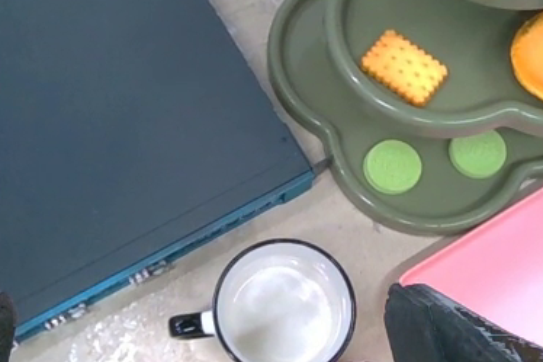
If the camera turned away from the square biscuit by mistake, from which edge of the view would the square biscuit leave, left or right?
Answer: right
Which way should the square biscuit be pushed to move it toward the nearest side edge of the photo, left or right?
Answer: right
